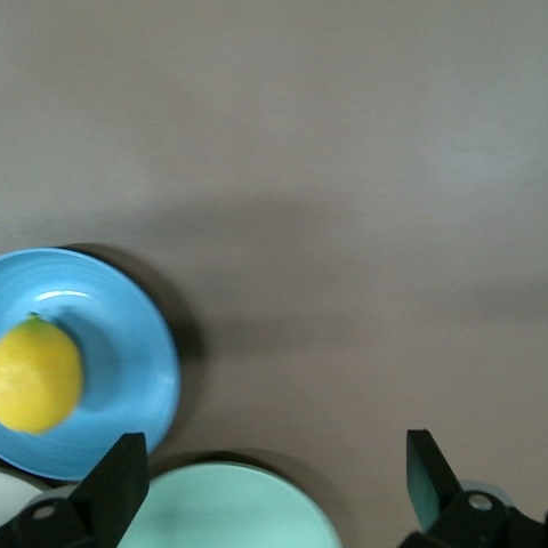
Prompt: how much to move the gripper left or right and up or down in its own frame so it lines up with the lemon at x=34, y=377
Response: Left by 18.2 cm; down by 3.0 cm.

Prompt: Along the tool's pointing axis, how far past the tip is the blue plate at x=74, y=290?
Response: 19.2 cm.

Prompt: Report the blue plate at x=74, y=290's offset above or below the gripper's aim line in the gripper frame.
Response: Up by 2.6 cm.

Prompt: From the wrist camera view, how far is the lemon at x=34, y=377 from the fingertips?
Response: 23.7 cm.

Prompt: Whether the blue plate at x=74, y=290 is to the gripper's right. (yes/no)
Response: No.

